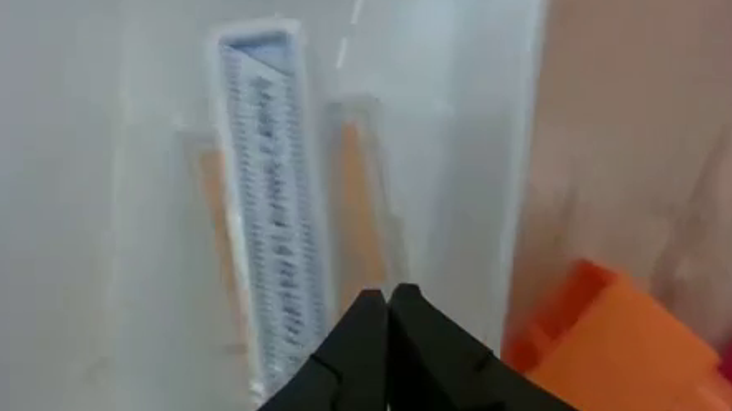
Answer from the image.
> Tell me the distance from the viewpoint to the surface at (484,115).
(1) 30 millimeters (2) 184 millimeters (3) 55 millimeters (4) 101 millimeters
2
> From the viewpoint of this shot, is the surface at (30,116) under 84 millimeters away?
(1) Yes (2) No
2
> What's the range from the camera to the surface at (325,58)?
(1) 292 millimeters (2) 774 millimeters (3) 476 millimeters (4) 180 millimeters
4
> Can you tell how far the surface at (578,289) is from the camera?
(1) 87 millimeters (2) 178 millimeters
2
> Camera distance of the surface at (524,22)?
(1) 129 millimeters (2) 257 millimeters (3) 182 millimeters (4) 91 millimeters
3
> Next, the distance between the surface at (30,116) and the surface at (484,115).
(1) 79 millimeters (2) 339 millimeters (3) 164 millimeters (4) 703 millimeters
3
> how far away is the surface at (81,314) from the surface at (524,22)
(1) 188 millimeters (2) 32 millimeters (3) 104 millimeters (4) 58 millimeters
1
